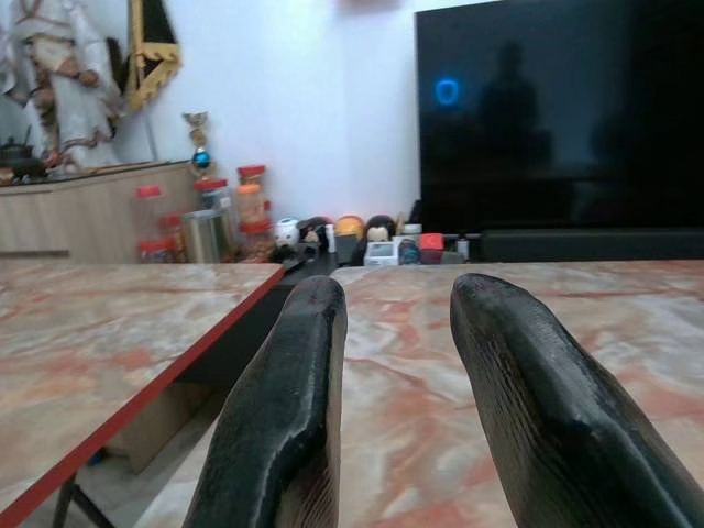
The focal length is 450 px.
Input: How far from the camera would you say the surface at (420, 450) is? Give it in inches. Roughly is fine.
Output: 12 in.
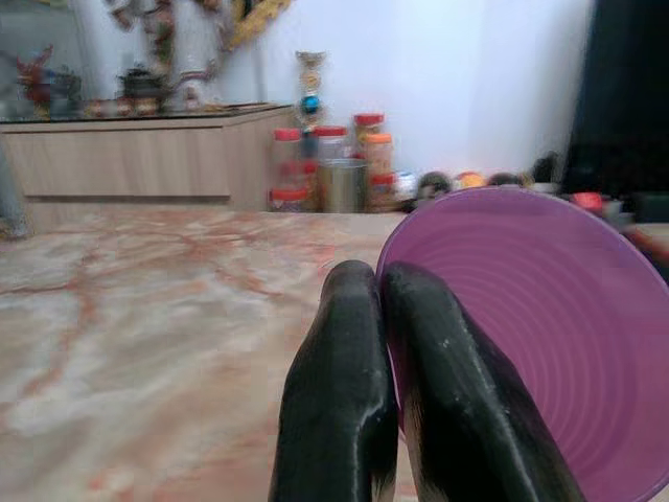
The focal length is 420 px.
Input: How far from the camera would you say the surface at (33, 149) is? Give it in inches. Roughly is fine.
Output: 36 in.
